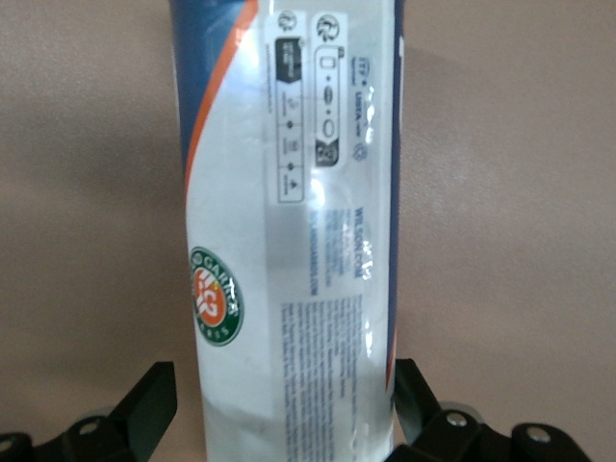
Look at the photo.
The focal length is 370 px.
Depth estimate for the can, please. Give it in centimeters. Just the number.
9.1
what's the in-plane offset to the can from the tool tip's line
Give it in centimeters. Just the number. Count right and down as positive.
[0.5, -10.4]
